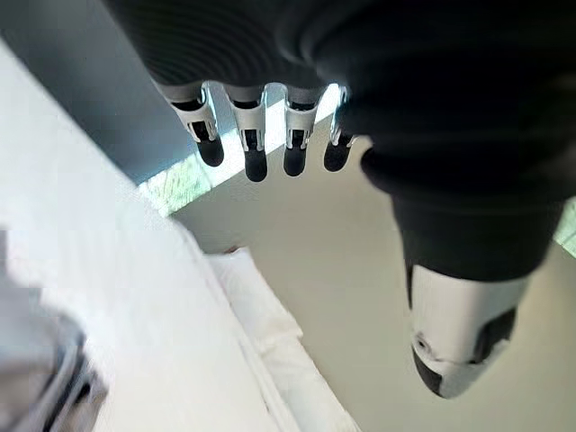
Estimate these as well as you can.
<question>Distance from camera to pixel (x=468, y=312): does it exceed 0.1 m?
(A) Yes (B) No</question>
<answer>B</answer>
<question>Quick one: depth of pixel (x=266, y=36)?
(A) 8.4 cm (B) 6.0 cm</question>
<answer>B</answer>
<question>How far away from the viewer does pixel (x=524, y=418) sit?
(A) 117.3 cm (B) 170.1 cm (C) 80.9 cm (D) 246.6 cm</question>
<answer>C</answer>
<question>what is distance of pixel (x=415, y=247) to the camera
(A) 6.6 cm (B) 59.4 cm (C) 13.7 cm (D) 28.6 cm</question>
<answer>A</answer>
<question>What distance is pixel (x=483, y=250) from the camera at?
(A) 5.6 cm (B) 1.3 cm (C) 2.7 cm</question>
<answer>A</answer>
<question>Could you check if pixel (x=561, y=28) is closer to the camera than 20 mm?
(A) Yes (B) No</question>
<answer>B</answer>
